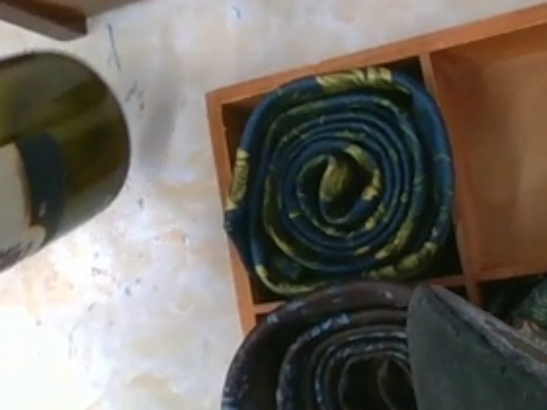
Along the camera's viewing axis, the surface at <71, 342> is 41.5 centimetres out.
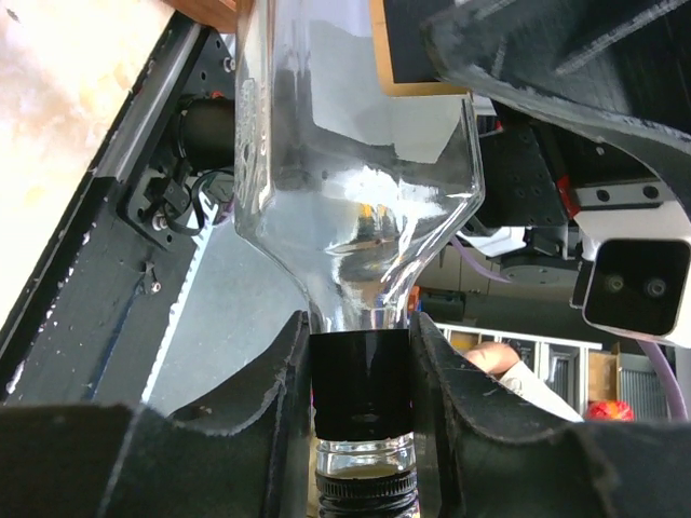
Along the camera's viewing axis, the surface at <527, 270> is 43.5 centimetres out.
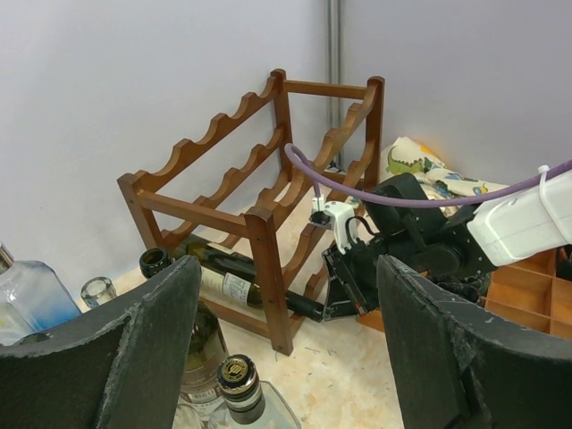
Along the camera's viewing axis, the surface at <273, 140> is 82.6 centimetres out.
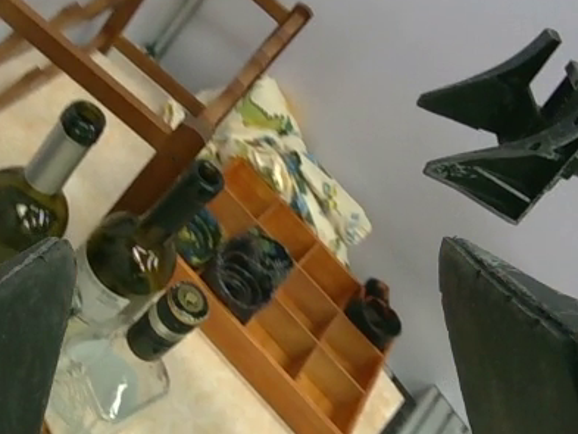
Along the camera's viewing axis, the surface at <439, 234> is 98.2 centimetres out.
